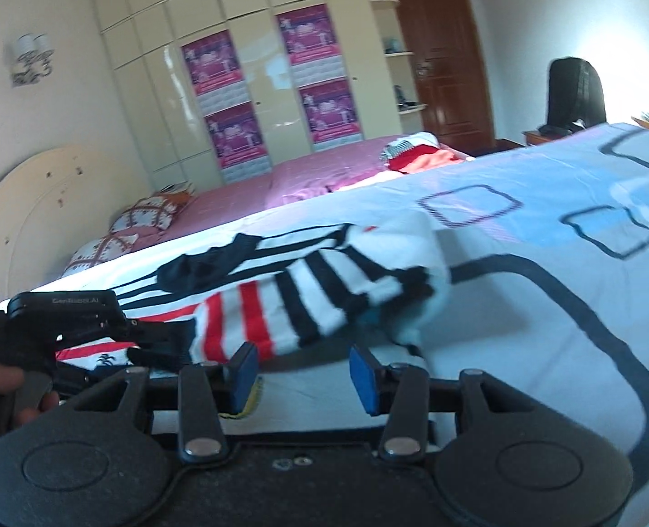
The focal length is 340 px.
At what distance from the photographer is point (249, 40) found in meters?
2.089

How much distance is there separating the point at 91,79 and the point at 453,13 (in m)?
3.174

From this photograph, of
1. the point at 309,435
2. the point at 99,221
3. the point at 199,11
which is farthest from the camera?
the point at 199,11

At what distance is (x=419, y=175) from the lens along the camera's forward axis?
1.726 feet

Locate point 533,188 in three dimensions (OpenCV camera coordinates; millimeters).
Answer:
(281, -102, 388)

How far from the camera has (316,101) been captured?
240.4 centimetres

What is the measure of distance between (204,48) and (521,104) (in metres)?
2.788

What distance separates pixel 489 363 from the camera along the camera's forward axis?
198 mm

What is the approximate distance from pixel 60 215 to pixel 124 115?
133.2 centimetres

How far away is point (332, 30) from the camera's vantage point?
212.4cm

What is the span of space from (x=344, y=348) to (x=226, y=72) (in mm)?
2572

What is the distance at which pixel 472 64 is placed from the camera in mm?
2735

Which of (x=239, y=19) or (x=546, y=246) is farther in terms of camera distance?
(x=239, y=19)

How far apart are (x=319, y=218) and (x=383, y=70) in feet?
7.905

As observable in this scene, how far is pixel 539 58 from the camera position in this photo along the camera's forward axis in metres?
2.032

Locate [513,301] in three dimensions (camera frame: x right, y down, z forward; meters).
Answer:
(0.149, 0.029, 0.237)

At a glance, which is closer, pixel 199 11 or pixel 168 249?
pixel 168 249

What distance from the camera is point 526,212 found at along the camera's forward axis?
0.343 m

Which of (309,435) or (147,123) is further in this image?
(147,123)

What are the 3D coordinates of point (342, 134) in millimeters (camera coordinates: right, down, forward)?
(150, -1015, 2555)

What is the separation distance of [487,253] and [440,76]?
10.602 ft

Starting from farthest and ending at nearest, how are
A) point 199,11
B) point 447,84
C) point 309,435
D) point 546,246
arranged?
point 447,84 > point 199,11 > point 546,246 > point 309,435

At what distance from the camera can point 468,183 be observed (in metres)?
0.452
